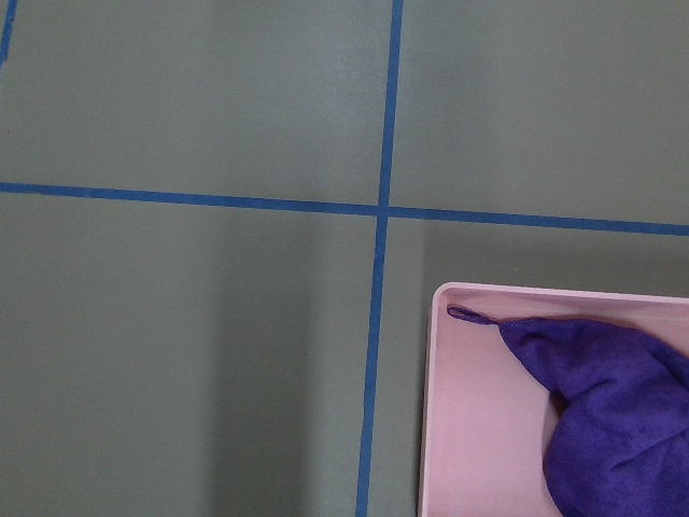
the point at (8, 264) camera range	48.7 cm
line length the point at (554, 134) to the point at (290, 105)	25.6 cm
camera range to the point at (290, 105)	49.1 cm
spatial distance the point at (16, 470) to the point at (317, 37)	50.4 cm
